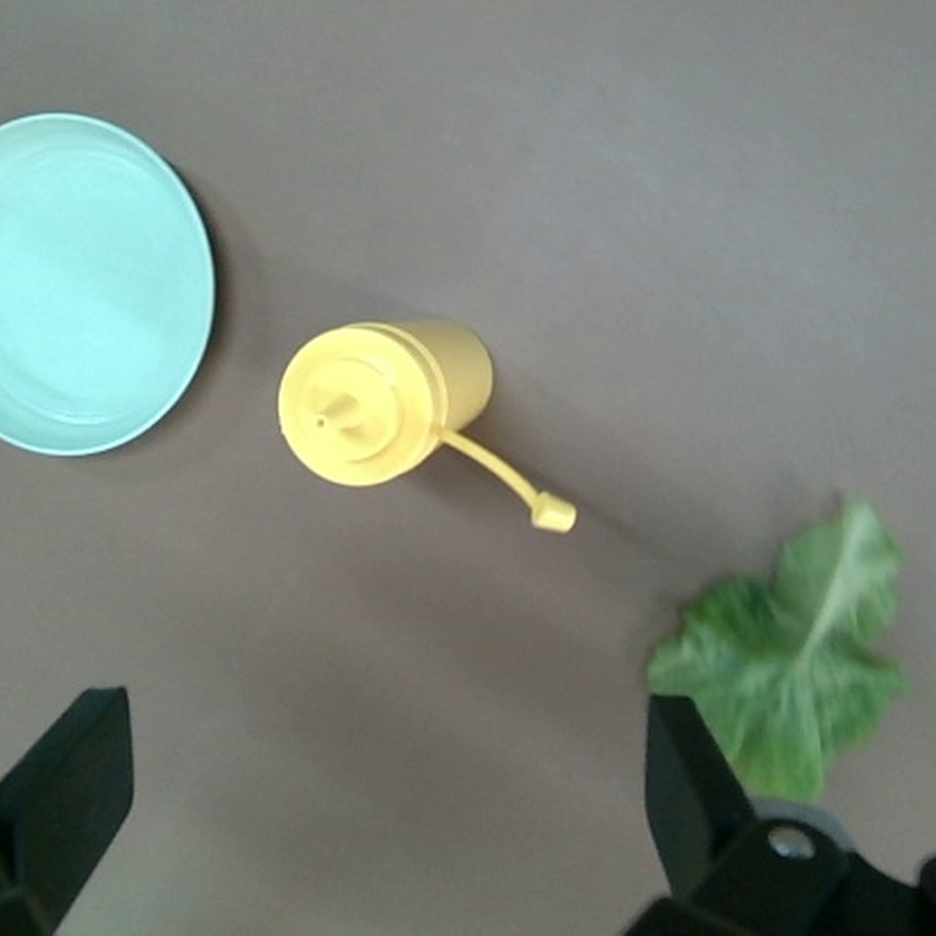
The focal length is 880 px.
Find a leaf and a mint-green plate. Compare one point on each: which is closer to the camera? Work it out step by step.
Leaf: pixel (776, 662), depth: about 45.3 cm
Mint-green plate: pixel (60, 250), depth: about 52.9 cm
Compare the depths: 45.3 < 52.9
Closer to the camera: leaf
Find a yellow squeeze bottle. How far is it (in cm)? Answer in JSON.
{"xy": [372, 393], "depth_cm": 32.6}
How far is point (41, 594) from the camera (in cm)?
56.1
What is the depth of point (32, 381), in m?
0.540
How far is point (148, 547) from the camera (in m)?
0.542
